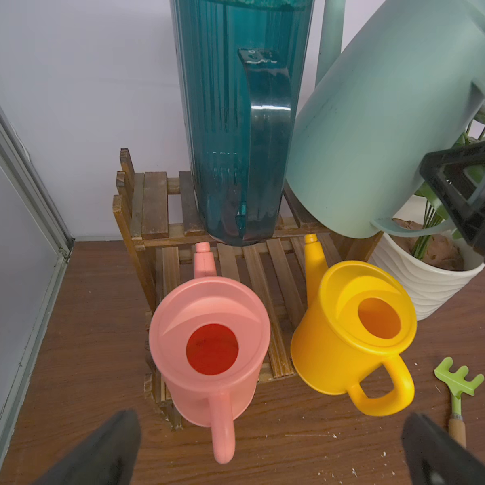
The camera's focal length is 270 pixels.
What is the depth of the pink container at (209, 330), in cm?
21.4
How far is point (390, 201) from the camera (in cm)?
25.4
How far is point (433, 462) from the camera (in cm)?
7.3
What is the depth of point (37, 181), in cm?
50.3
